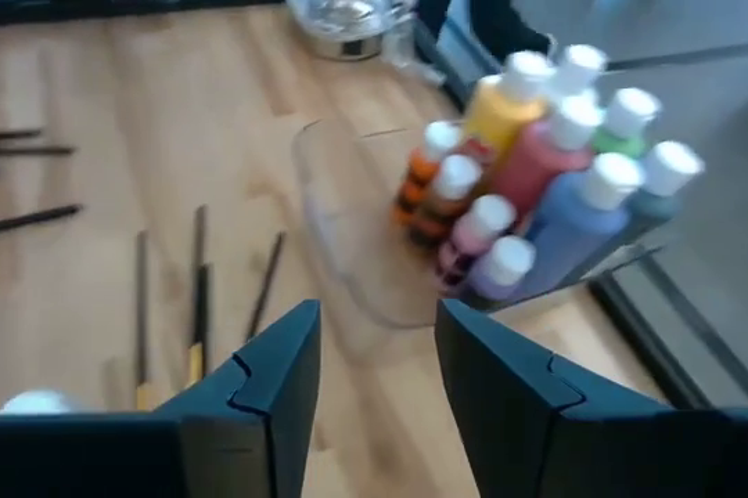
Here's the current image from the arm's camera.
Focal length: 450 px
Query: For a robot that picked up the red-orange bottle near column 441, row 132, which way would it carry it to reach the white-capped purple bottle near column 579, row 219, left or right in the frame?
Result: right
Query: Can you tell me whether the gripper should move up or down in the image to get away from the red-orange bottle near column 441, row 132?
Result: down
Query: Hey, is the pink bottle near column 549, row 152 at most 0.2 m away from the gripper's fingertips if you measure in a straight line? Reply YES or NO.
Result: NO
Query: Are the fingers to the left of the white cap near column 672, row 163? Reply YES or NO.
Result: YES
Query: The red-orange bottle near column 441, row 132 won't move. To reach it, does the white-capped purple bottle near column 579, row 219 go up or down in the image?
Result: up
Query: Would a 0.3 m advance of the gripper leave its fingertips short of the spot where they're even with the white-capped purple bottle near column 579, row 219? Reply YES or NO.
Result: NO
